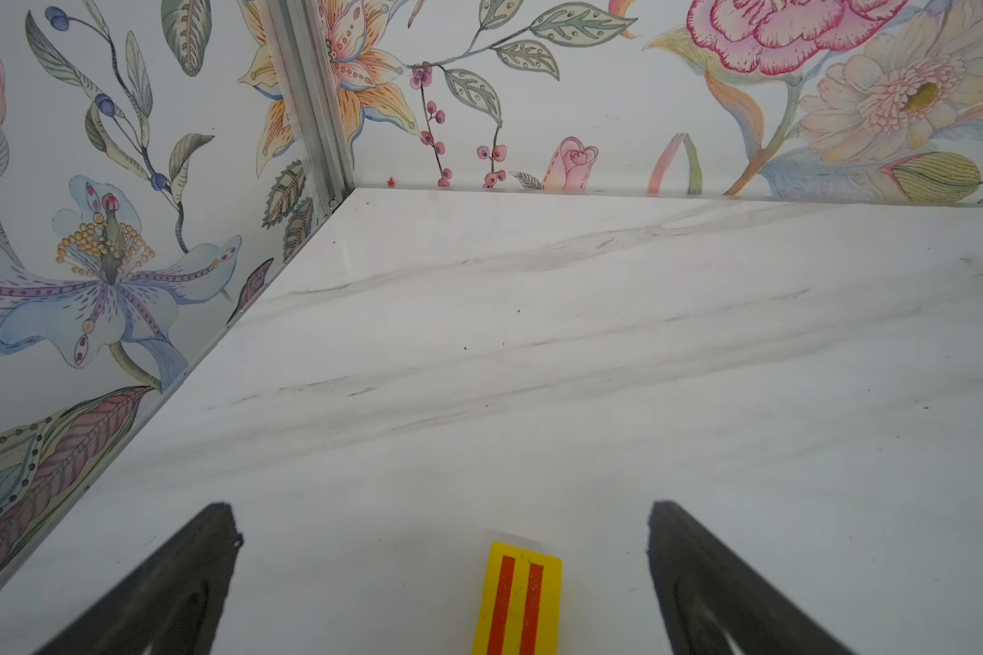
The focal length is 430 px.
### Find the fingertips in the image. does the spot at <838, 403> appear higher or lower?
higher

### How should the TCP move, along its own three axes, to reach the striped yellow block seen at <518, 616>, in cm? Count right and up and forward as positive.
+2.8, -8.7, +2.8

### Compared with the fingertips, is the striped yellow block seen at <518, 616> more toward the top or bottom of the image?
bottom

